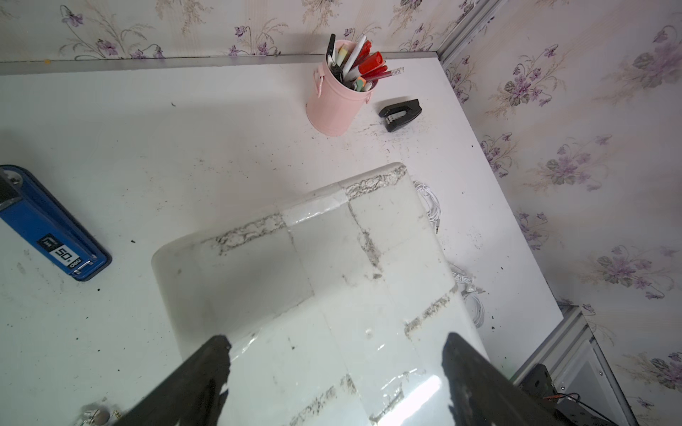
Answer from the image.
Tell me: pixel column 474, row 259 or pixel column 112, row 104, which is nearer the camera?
Pixel column 112, row 104.

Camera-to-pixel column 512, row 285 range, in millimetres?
541 millimeters.

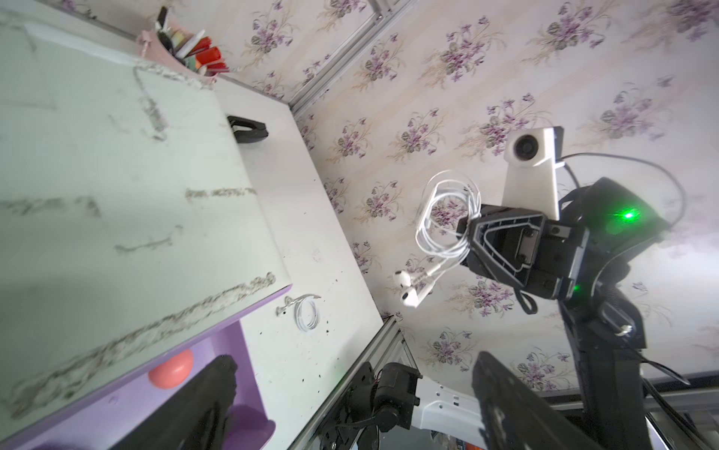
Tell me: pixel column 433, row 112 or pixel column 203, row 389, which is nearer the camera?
Pixel column 203, row 389.

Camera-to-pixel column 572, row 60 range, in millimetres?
557 millimeters.

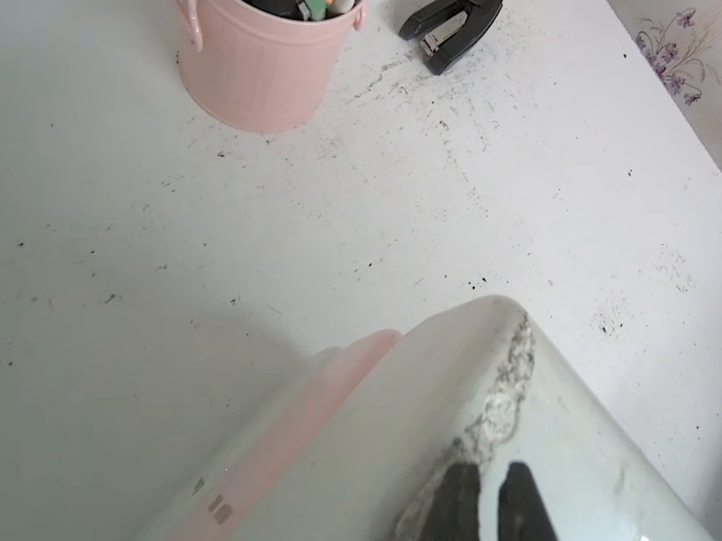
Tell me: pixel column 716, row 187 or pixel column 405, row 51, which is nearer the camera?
Pixel column 405, row 51.

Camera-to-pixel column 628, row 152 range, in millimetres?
461 millimeters.

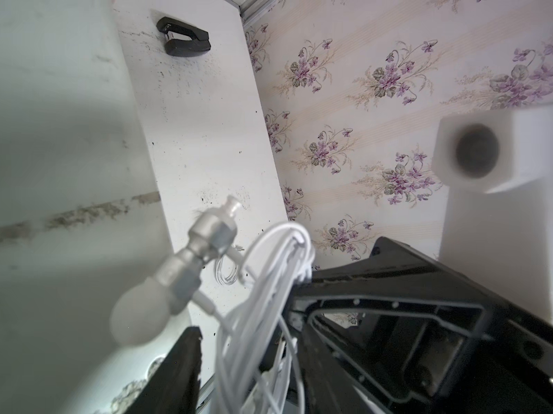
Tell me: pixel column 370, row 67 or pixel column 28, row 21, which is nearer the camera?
Pixel column 28, row 21.

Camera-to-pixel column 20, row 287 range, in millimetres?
66 millimeters.

